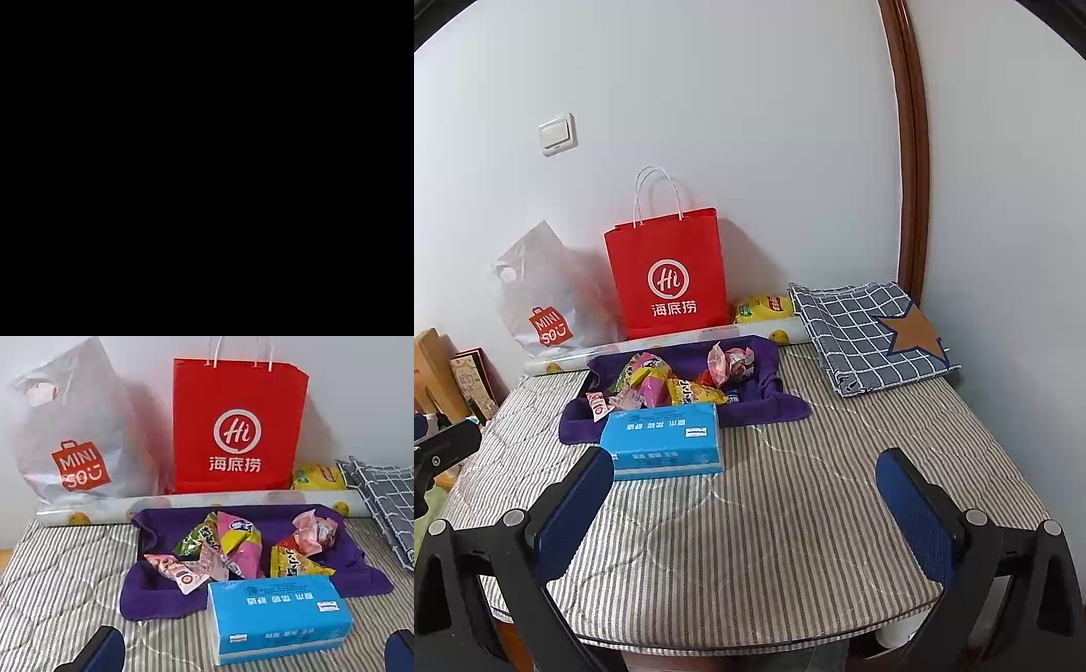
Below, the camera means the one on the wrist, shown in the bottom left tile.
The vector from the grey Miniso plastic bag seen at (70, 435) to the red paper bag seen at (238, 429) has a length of 293 millimetres.
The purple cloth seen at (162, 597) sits 396 millimetres from the camera.
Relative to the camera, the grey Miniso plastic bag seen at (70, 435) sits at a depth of 519 millimetres.
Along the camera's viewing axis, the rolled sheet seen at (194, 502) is 589 millimetres out.
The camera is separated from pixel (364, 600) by 434 millimetres.
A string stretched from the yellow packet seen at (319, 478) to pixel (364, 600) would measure 324 millimetres.
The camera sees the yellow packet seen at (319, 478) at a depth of 691 millimetres.
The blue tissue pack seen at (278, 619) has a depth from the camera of 335 millimetres.
